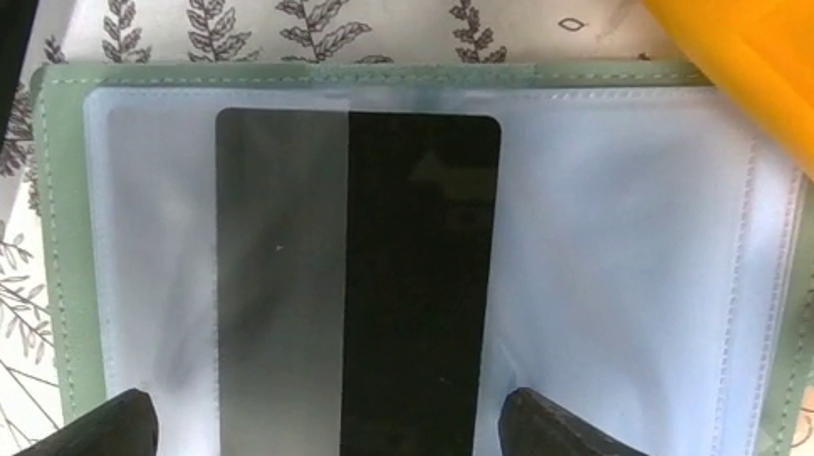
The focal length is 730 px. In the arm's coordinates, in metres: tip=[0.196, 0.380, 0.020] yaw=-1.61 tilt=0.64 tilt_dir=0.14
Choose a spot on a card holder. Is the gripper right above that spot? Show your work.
Card holder: pixel (620, 275)
Where the gripper would land: (332, 390)
Error right in the image ~ 0.058 m
Error up in the image ~ 0.026 m
Image right, in the arm's axes = (cos(yaw), sin(yaw)) = (cos(-1.61), sin(-1.61)) = (-0.039, -0.999)
Image up, in the arm's axes = (-sin(yaw), cos(yaw)) = (0.999, -0.039)
Move = error right * image right + error up * image up = 0.058 * (-0.039, -0.999) + 0.026 * (0.999, -0.039) = (0.024, -0.059) m
New position = tip + move = (0.196, 0.380) + (0.024, -0.059) = (0.220, 0.321) m
Distance to move = sqrt(0.024**2 + (-0.059)**2) = 0.064 m
Lined up (within 0.02 m)? 0.064 >= 0.02, so no
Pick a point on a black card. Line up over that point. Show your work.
Black card: pixel (418, 326)
Where the gripper would land: (332, 390)
Error right in the image ~ 0.018 m
Error up in the image ~ 0.015 m
Image right, in the arm's axes = (cos(yaw), sin(yaw)) = (cos(-1.61), sin(-1.61)) = (-0.039, -0.999)
Image up, in the arm's axes = (-sin(yaw), cos(yaw)) = (0.999, -0.039)
Move = error right * image right + error up * image up = 0.018 * (-0.039, -0.999) + 0.015 * (0.999, -0.039) = (0.014, -0.019) m
New position = tip + move = (0.196, 0.380) + (0.014, -0.019) = (0.210, 0.361) m
Distance to move = sqrt(0.014**2 + (-0.019)**2) = 0.024 m
Lined up before moving (within 0.02 m)? 0.024 >= 0.02, so no
